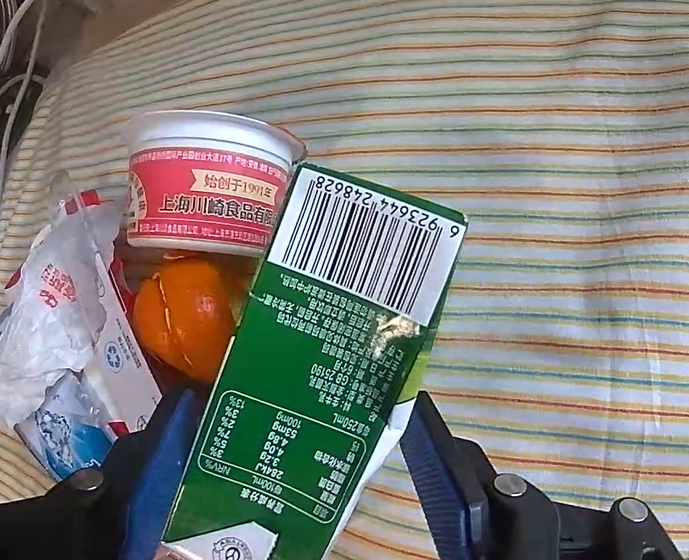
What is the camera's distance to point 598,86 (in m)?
0.143

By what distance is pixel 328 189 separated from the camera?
10.1 cm

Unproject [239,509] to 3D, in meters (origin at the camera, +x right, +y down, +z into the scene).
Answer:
(-0.024, 0.055, 0.095)

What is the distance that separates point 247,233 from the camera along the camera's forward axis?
0.484 ft

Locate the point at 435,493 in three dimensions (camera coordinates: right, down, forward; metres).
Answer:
(0.020, 0.045, 0.086)

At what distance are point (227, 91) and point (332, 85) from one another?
0.062m

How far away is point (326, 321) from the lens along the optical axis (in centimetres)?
9.9

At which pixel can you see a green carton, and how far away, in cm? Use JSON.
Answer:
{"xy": [325, 354], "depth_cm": 9.9}

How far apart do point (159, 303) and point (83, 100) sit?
23.1cm

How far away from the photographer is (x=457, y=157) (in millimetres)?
163

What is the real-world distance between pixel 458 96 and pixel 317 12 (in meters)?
0.099

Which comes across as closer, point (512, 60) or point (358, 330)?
point (358, 330)

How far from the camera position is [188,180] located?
0.447 feet

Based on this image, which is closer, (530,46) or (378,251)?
(378,251)

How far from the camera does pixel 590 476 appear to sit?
0.370 ft

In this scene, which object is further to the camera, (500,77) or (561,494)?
(500,77)

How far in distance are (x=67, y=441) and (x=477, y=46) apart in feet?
0.817

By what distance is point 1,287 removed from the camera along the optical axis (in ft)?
0.885
